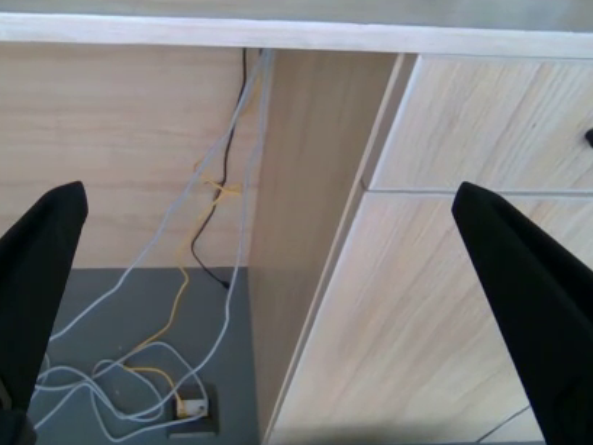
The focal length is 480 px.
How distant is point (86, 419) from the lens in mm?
1010

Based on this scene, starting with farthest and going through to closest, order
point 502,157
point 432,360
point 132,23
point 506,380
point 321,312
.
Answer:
1. point 506,380
2. point 432,360
3. point 321,312
4. point 502,157
5. point 132,23

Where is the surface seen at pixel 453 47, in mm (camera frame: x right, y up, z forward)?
(95, 107, 311)

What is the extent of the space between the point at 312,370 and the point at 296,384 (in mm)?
53

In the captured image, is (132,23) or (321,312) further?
(321,312)

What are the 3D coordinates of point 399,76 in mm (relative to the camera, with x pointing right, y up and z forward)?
(68, 98, 336)

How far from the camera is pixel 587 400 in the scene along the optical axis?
8.9cm

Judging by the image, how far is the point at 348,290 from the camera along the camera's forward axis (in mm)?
525

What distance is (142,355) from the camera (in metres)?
1.106

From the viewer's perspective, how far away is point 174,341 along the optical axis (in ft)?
3.731

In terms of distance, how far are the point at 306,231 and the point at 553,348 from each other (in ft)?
1.618

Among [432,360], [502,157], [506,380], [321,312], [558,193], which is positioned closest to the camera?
[502,157]

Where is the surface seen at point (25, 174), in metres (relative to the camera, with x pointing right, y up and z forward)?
(-0.566, 0.099, 0.964)

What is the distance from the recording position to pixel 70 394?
102.9 centimetres

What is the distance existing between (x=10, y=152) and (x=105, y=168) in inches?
7.29

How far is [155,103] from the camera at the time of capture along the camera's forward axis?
87.6 cm

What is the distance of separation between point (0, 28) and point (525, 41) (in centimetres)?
31.1

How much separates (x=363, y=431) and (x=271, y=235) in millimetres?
387

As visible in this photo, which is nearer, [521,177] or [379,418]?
[521,177]

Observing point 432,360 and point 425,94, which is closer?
point 425,94

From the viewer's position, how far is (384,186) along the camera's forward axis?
15.99 inches

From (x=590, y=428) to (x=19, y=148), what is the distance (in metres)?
1.034

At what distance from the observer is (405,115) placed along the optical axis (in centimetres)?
35.2
